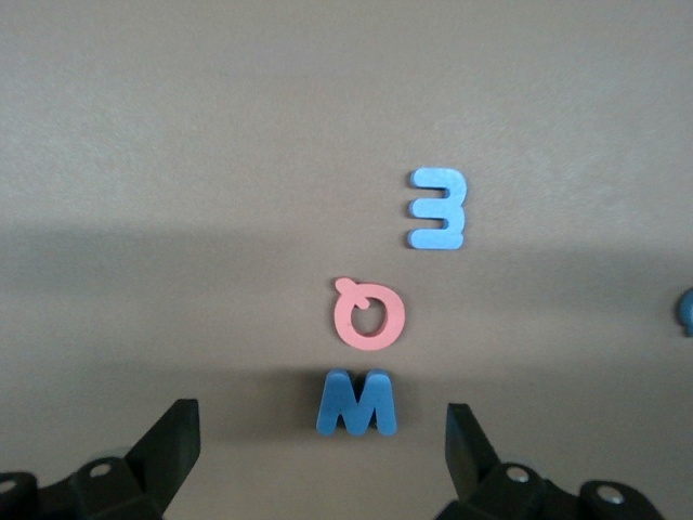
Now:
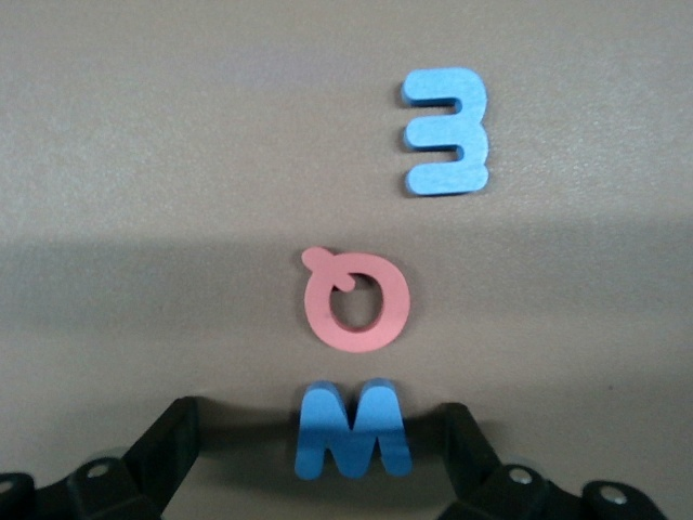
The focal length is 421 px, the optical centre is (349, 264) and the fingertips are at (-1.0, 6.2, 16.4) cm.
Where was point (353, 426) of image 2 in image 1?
[359, 401]
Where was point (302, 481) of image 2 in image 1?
[319, 436]
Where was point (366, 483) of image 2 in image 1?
[363, 437]
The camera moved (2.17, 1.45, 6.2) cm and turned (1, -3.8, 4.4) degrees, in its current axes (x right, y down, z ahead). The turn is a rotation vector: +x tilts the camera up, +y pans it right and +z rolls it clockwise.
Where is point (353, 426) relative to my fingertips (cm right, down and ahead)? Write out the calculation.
In image 1: (359, 401)
Lens distortion: small
With the camera's turn undone = (359, 401) rotated by (-1, 3.8, -4.4) degrees = (398, 408)
Disparity in x = 398 − 353 = 45 px
Pixels from centre = 398 − 349 = 49 px
Depth = (focal length × move right − pixels from centre × move ahead) / disparity = (421 × 2.17 − 49 × 6.2) / 45 = (913.57 − 303.8) / 45 = 609.77 / 45 = 13.6 cm
Right of the camera = (x − centre x) × depth / focal length = (353 − 349) × 13.6 / 421 = 0.1 cm
Down from the camera = (y − centre y) × depth / focal length = (426 − 264) × 13.6 / 421 = 5.2 cm
Offset = (right, down, depth) − fingertips = (0.1, 5.2, 13.6) − (-1.0, 6.2, 16.4) = (1.1, -1.0, -2.8) cm
Would the fingertips close on that exact spot? maybe
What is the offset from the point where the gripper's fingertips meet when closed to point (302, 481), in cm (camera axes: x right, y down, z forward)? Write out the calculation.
In image 1: (319, 436)
Lens distortion: small
With the camera's turn undone = (319, 436) rotated by (-1, 3.8, -4.4) degrees = (360, 445)
Disparity in x = 360 − 302 = 58 px
Pixels from centre = 360 − 349 = 11 px
Depth = (focal length × move right − pixels from centre × move ahead) / disparity = (421 × 2.17 − 11 × 6.2) / 58 = (913.57 − 68.2) / 58 = 845.37 / 58 = 14.6 cm
Right of the camera = (x − centre x) × depth / focal length = (302 − 349) × 14.6 / 421 = -1.6 cm
Down from the camera = (y − centre y) × depth / focal length = (481 − 264) × 14.6 / 421 = 7.5 cm
Offset = (right, down, depth) − fingertips = (-1.6, 7.5, 14.6) − (-1.0, 6.2, 16.4) = (-0.6, 1.3, -1.8) cm
Would the fingertips close on that exact spot? maybe
